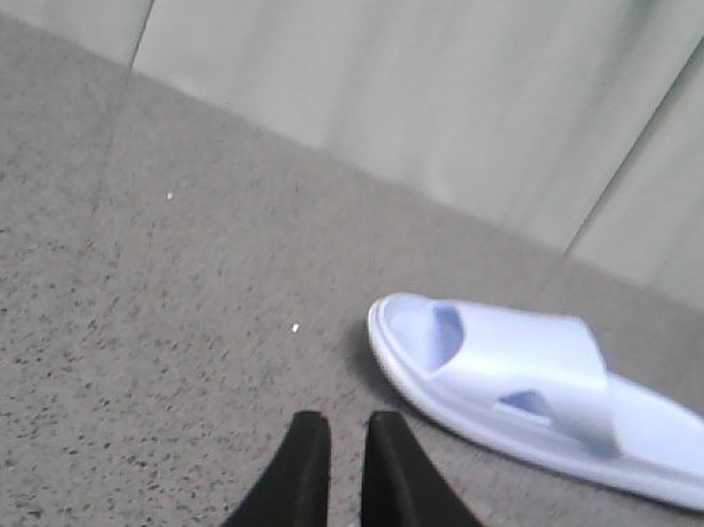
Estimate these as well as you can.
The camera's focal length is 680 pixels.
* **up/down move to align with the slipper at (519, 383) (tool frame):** 4.2 in down
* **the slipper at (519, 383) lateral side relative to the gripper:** Right
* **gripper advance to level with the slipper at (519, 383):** 8.3 in
